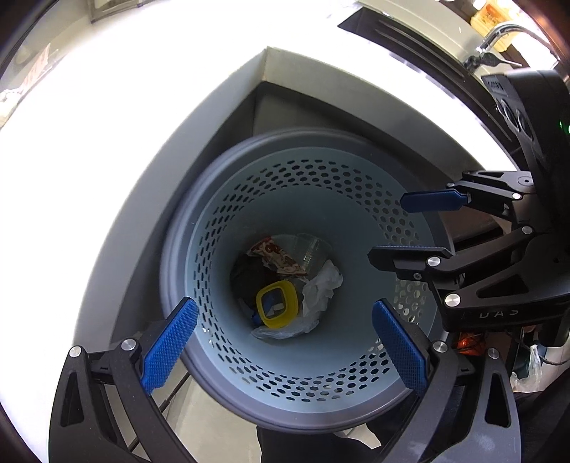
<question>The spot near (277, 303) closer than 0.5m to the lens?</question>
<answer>yes</answer>
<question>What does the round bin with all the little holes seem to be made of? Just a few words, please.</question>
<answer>Grey plastic</answer>
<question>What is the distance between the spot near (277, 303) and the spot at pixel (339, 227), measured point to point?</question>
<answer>0.154m</answer>
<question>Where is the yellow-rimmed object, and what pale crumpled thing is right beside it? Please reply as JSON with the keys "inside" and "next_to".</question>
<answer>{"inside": "grey perforated bin", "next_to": "crumpled white tissue or plastic"}</answer>
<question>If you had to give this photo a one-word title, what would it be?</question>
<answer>Trash</answer>
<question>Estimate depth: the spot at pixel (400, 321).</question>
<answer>0.083m</answer>
